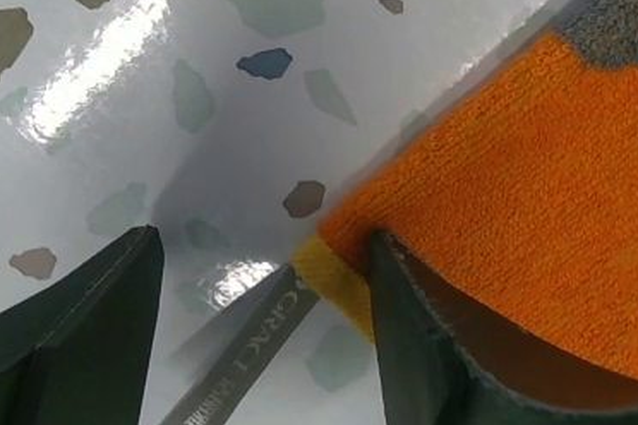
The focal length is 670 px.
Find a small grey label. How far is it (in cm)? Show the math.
Position in the image: (198, 417)
Opposite edges: (223, 352), (257, 378)
Size in pixels = sqrt((257 - 223)^2 + (378 - 352)^2) = 43 px
Physical size: about 1.1 cm
Distance from the camera = focal length * physical size / size in pixels = 670 * 1.1 / 43 = 17.1 cm
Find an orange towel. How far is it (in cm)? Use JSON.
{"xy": [628, 194], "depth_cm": 14.4}
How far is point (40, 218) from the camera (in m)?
0.154
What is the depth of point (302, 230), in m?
0.153
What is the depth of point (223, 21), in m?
0.139
